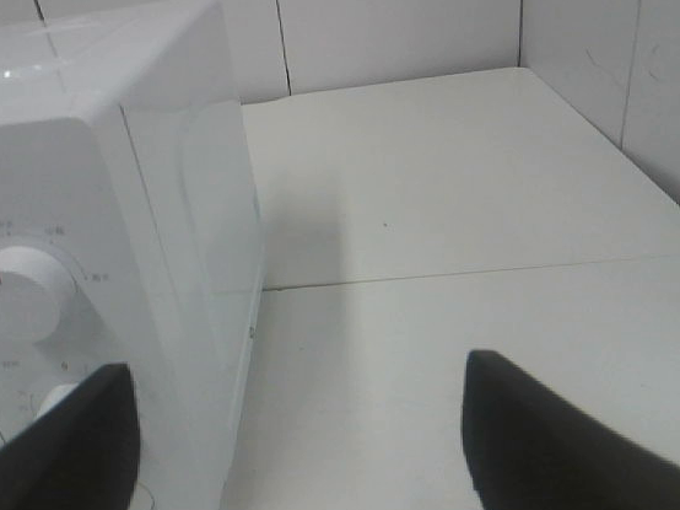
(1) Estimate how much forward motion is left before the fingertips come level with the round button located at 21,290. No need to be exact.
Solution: Approximately 0.12 metres.
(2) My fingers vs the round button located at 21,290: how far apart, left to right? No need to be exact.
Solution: I'd say 0.10 metres left.
